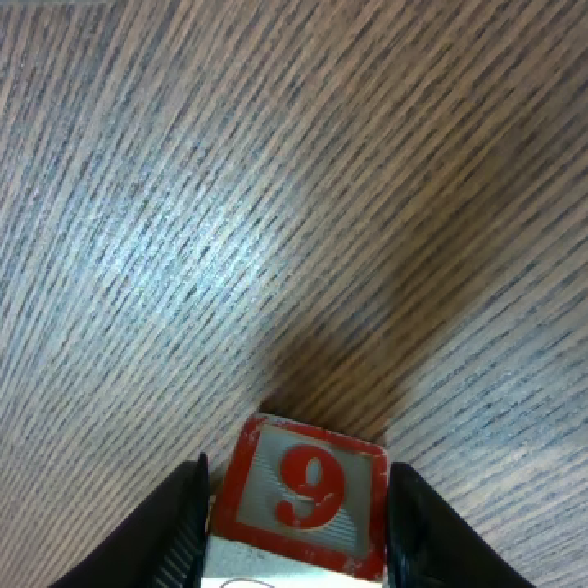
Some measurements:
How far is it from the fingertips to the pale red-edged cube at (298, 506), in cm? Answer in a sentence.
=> From the end effector fingertips to the pale red-edged cube at (298, 506) it is 0.5 cm.
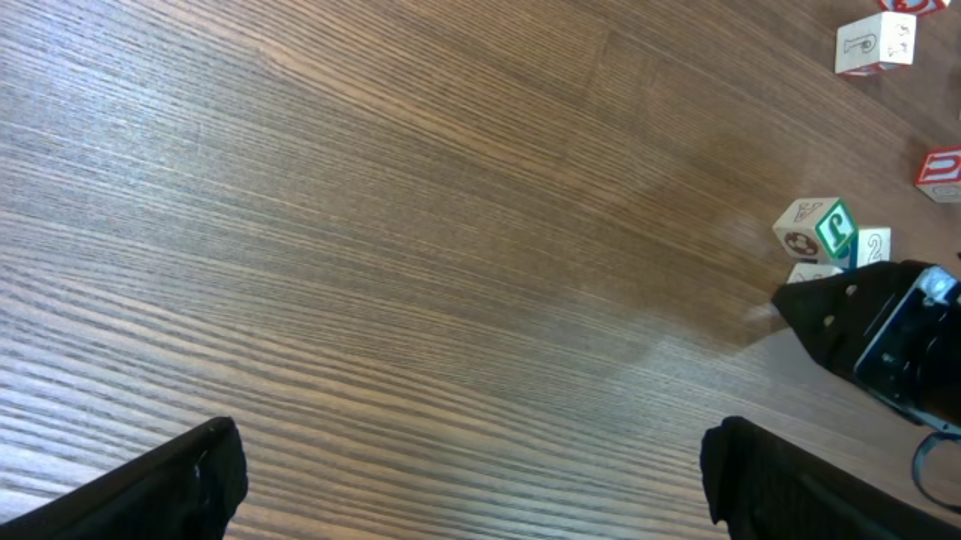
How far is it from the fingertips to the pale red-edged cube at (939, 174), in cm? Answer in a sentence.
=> From the end effector fingertips to the pale red-edged cube at (939, 174) it is 44.0 cm.
